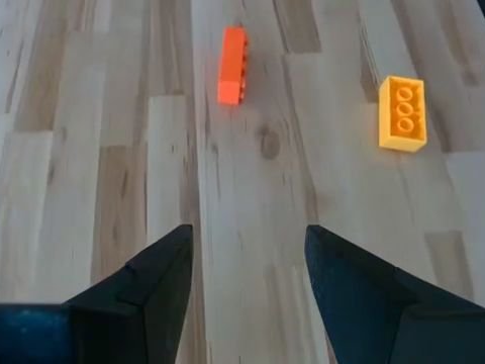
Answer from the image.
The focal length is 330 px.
Measured across, the orange block at pixel (232, 82) comes to 22 mm.
Relative to the camera, the orange block at pixel (232, 82) sits at a depth of 285 mm.
